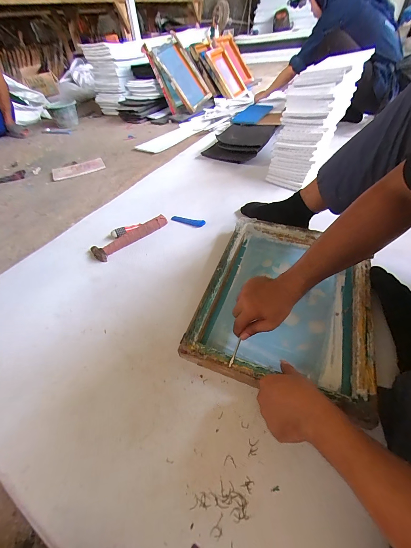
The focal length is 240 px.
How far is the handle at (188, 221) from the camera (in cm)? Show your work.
Edge pixels: (170, 219), (205, 224)
Actual size parallel to the image plane: about 12.6 cm
Size in pixels = sqrt((205 - 170)^2 + (224 - 219)^2) = 35 px
Distance = focal length * actual size / size in pixels = 240 * 12.6 / 35 = 86.4 cm
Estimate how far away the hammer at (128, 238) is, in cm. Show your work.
Edge pixels: (93, 256), (167, 221)
Actual size parallel to the image plane: about 27.3 cm
Size in pixels = sqrt((167 - 93)^2 + (256 - 221)^2) = 82 px
Distance = focal length * actual size / size in pixels = 240 * 27.3 / 82 = 79.9 cm
